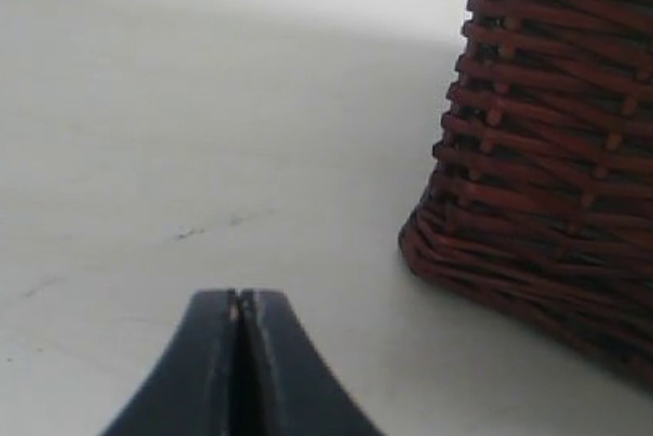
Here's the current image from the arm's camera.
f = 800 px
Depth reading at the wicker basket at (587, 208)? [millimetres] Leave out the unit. 277
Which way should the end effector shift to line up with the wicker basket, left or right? right
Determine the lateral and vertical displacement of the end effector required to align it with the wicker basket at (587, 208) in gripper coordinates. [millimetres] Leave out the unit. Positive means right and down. (119, 49)
